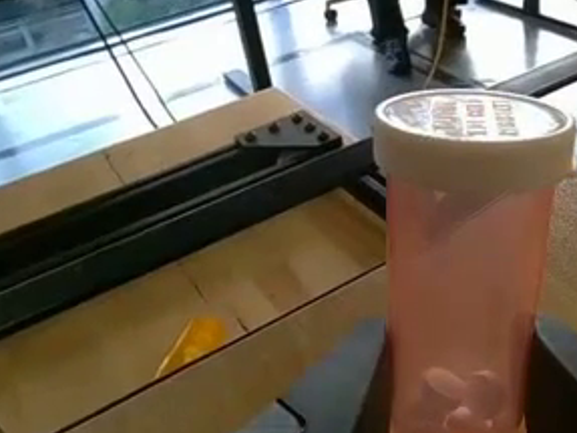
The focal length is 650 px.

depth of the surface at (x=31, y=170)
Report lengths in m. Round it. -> 2.5 metres
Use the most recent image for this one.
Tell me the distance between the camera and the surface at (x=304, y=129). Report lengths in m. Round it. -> 0.5 metres
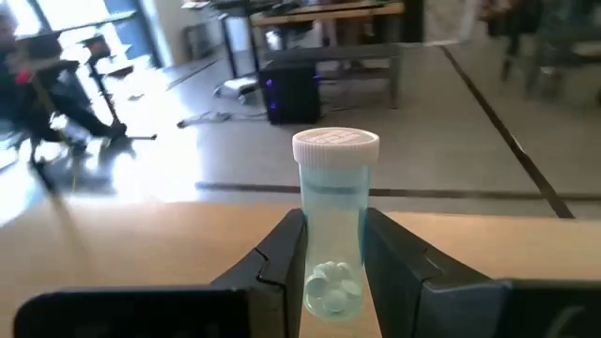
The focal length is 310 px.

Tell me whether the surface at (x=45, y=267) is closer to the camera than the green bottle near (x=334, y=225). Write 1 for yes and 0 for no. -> 0
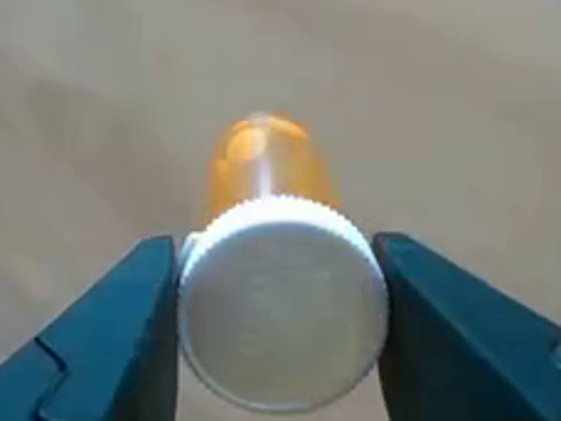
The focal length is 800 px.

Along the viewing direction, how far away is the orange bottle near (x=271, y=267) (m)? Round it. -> 0.1 metres
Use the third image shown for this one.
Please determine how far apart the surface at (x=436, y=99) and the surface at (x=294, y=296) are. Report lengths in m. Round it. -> 0.2 metres
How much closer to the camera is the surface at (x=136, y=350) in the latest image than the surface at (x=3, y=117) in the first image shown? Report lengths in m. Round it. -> 2.9 metres
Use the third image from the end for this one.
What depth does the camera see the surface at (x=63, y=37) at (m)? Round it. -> 3.5 metres
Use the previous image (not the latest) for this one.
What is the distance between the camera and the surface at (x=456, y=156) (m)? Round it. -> 2.1 metres
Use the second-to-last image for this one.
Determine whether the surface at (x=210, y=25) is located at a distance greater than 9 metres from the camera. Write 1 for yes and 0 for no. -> 0
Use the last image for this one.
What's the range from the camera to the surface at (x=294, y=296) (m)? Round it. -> 0.1 metres
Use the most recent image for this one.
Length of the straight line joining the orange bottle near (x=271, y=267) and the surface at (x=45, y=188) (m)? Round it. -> 0.2 metres
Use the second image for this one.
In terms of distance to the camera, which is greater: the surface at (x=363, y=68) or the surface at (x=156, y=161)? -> the surface at (x=363, y=68)
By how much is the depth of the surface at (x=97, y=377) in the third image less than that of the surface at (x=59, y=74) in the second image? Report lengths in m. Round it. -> 2.0 metres
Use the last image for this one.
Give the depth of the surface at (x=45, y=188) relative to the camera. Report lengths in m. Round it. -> 0.3 metres
